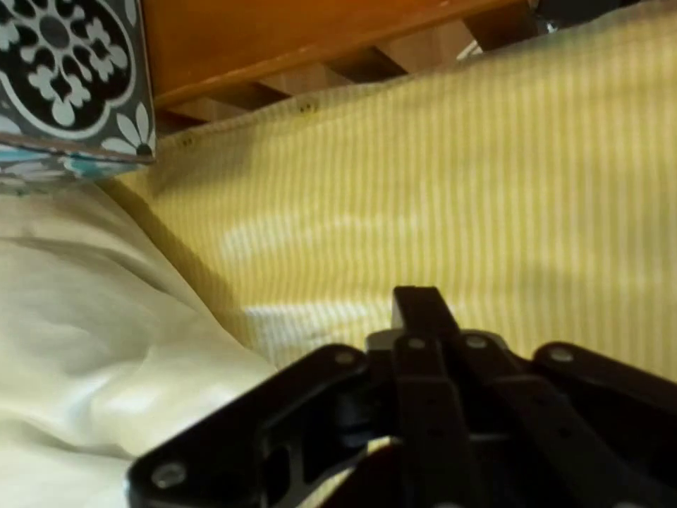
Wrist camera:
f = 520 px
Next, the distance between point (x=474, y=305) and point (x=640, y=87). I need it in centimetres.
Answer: Around 15.2 centimetres.
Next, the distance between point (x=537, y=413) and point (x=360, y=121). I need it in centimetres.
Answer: Around 29.2 centimetres.
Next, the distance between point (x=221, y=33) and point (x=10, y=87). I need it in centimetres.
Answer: Around 11.3 centimetres.
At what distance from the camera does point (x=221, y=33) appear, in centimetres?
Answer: Estimated at 28.9 centimetres.
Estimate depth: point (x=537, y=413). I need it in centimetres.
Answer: The depth is 9.4 centimetres.
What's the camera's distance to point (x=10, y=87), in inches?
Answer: 8.9 inches, roughly.
